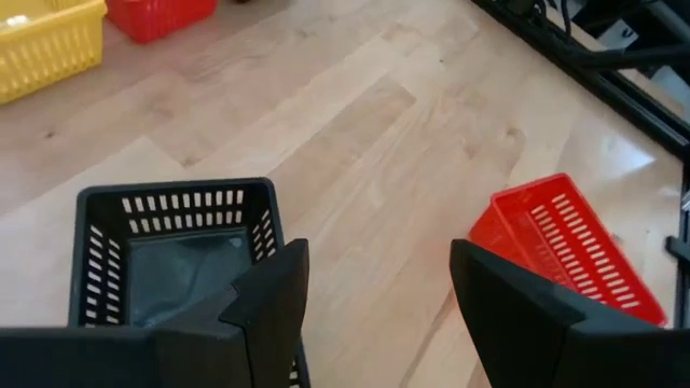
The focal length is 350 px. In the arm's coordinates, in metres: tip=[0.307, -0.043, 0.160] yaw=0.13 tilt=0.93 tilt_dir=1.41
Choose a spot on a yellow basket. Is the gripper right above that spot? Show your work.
Yellow basket: at (51, 28)
Going straight down, the gripper lands at: (279, 335)
Gap right in the picture ≈ -0.183 m
Gap up in the picture ≈ 0.180 m
Picture right, in the arm's axes = (cos(yaw), sin(yaw)) = (cos(0.13), sin(0.13)) = (0.992, 0.130)
Picture up, in the arm's axes = (-sin(yaw), cos(yaw)) = (-0.130, 0.992)
Move = gap right * picture right + gap up * picture up = -0.183 * (0.992, 0.130) + 0.180 * (-0.130, 0.992) = (-0.205, 0.155) m
Goal = tip + move = (0.307, -0.043) + (-0.205, 0.155) = (0.102, 0.112) m
Distance to move = sqrt((-0.205)^2 + 0.155^2) = 0.257 m
Lined up (within 0.02 m)? 0.257 >= 0.02, so no
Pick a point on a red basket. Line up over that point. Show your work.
Red basket: at (540, 227)
Going straight down, the gripper lands at: (279, 335)
Gap right in the picture ≈ 0.261 m
Gap up in the picture ≈ 0.116 m
Picture right, in the arm's axes = (cos(yaw), sin(yaw)) = (cos(0.13), sin(0.13)) = (0.992, 0.130)
Picture up, in the arm's axes = (-sin(yaw), cos(yaw)) = (-0.130, 0.992)
Move = gap right * picture right + gap up * picture up = 0.261 * (0.992, 0.130) + 0.116 * (-0.130, 0.992) = (0.244, 0.149) m
Goal = tip + move = (0.307, -0.043) + (0.244, 0.149) = (0.551, 0.106) m
Distance to move = sqrt(0.244^2 + 0.149^2) = 0.286 m
Already lined up (within 0.02 m)? 0.286 >= 0.02, so no
